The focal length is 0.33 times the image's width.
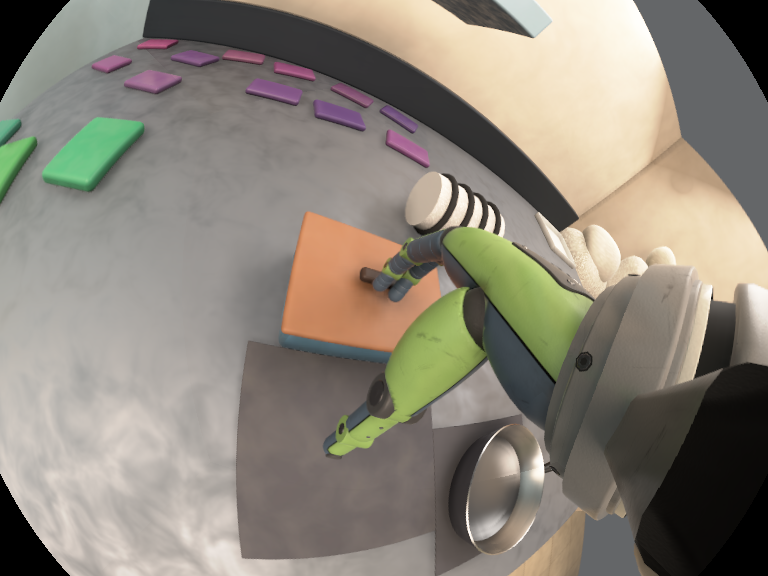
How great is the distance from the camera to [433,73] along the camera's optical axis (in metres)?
1.089

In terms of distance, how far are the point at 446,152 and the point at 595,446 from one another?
91.1 centimetres

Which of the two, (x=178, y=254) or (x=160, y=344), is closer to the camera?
(x=160, y=344)

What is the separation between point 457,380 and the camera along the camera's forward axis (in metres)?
0.084

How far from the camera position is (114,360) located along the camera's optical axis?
0.134m

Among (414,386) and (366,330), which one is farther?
(366,330)

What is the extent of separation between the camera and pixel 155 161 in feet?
0.749

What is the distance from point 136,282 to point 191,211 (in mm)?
110

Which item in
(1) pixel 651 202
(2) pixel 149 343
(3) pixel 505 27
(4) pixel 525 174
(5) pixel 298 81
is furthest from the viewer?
(1) pixel 651 202

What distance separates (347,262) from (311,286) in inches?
1.88

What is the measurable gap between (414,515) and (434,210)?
0.408m

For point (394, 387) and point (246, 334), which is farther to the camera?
point (246, 334)

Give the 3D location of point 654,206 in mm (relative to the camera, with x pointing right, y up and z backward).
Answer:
(2372, 715, -1263)

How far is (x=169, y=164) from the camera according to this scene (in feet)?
0.790

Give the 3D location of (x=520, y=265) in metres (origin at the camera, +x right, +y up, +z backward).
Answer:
(0.042, 0.007, -0.072)

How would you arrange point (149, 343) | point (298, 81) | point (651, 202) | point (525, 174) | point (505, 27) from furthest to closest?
point (651, 202), point (525, 174), point (298, 81), point (505, 27), point (149, 343)

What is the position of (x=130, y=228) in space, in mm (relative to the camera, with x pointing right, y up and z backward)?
(-289, 68, -185)

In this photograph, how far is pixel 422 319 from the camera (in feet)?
0.291

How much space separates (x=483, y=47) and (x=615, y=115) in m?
1.186

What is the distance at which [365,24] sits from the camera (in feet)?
2.716

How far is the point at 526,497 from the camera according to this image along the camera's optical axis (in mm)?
275

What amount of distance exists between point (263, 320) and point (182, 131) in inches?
13.95

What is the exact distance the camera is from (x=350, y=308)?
0.223 meters
